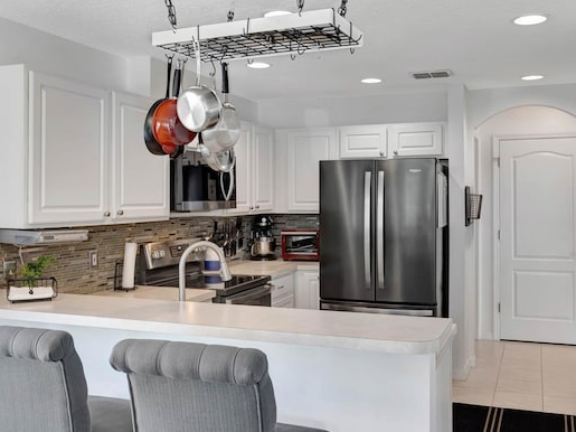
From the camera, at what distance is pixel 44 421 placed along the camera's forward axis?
195cm

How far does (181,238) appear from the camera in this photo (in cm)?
477

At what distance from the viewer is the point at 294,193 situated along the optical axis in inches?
223

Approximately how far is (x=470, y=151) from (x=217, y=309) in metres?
3.49

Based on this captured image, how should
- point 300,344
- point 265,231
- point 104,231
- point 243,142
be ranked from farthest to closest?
point 265,231
point 243,142
point 104,231
point 300,344

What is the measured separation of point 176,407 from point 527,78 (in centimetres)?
406

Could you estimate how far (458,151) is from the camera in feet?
16.4

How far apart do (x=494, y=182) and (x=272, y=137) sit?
241cm

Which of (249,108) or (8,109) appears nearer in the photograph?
(8,109)

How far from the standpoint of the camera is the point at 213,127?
228cm

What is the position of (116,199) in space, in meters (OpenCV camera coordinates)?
(-0.97, -0.09, 3.51)

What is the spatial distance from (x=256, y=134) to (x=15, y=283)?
281 cm

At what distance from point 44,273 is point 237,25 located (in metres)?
2.02

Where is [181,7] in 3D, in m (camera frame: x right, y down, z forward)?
(-0.50, -0.99, 2.93)

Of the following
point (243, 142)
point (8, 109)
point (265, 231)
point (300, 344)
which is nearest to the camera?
point (300, 344)

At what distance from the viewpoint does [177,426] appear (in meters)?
1.75

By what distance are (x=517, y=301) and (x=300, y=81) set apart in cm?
331

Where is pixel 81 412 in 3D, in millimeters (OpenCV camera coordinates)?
(-644, 611, 1944)

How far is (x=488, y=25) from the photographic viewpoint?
3.23 meters

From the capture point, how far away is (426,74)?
4581mm

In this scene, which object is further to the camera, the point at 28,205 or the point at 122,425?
the point at 28,205

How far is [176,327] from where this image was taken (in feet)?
7.44

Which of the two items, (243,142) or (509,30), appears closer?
(509,30)
